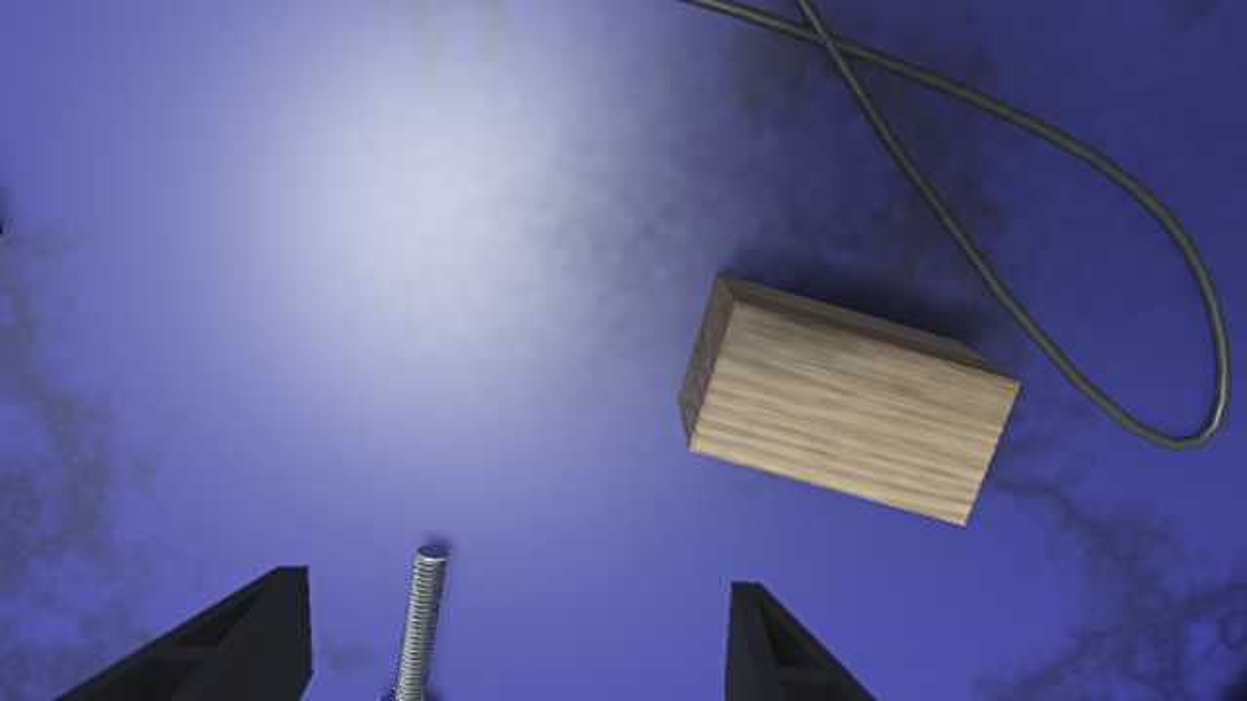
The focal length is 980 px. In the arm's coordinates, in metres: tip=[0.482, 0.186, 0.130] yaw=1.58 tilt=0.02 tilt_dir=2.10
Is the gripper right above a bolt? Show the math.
Bolt: pixel (419, 626)
Where the gripper would land: (569, 351)
Gap right in the image: about -0.035 m
Gap up in the image: about -0.067 m
Image right, in the arm's axes = (cos(yaw), sin(yaw)) = (cos(1.58), sin(1.58)) = (-0.009, 1.000)
Image up, in the arm's axes = (-sin(yaw), cos(yaw)) = (-1.000, -0.009)
Move = gap right * image right + gap up * image up = -0.035 * (-0.009, 1.000) + (-0.067) * (-1.000, -0.009) = (0.067, -0.034) m
New position = tip + move = (0.482, 0.186) + (0.067, -0.034) = (0.549, 0.152) m
Length of the move = sqrt(0.067^2 + (-0.034)^2) = 0.075 m
Lined up (within 0.02 m)? 0.075 >= 0.02, so no
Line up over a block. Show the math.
Block: pixel (842, 400)
Where the gripper would land: (569, 351)
Gap right in the image: about 0.056 m
Gap up in the image: about 0.001 m
Image right, in the arm's axes = (cos(yaw), sin(yaw)) = (cos(1.58), sin(1.58)) = (-0.009, 1.000)
Image up, in the arm's axes = (-sin(yaw), cos(yaw)) = (-1.000, -0.009)
Move = gap right * image right + gap up * image up = 0.056 * (-0.009, 1.000) + 0.001 * (-1.000, -0.009) = (-0.002, 0.056) m
New position = tip + move = (0.482, 0.186) + (-0.002, 0.056) = (0.480, 0.242) m
Length of the move = sqrt((-0.002)^2 + 0.056^2) = 0.056 m
Lined up to begin with (within 0.02 m)? 0.056 >= 0.02, so no
